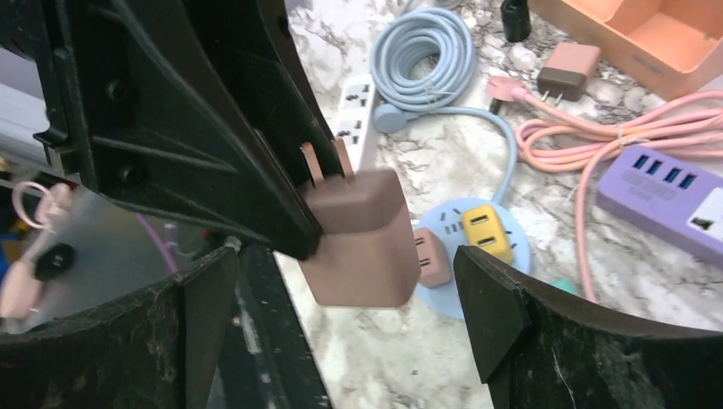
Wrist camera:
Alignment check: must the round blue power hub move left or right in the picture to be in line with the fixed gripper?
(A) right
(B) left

(B)

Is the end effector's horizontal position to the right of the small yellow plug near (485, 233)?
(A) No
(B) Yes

(A)

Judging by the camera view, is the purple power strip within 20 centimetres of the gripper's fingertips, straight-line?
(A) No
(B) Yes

(A)

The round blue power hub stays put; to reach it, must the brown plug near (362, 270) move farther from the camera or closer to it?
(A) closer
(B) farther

(B)

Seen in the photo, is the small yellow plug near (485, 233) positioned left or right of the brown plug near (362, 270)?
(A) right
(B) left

(A)

